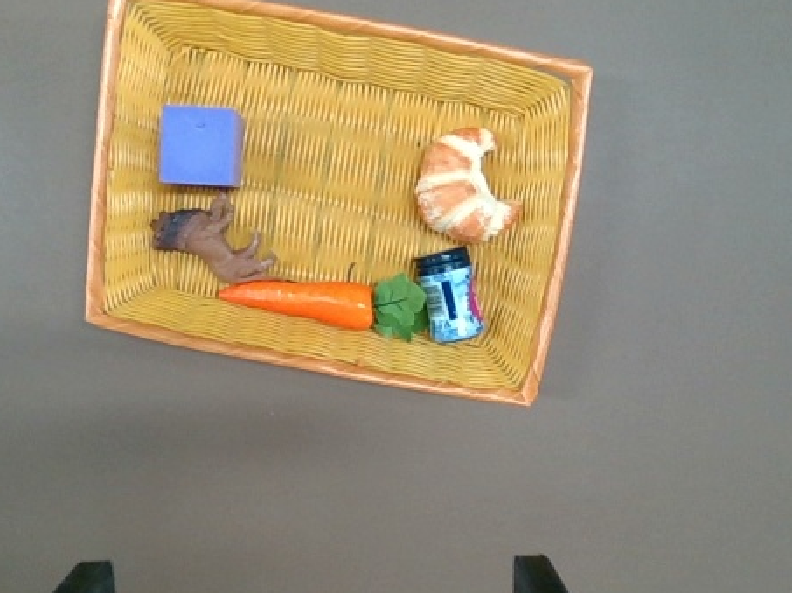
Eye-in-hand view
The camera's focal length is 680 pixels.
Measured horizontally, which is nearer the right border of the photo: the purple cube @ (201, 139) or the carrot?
the carrot
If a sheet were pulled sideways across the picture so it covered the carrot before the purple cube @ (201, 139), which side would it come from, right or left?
right
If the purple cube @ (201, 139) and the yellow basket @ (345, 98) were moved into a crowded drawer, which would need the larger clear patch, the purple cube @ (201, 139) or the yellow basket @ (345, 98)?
the yellow basket
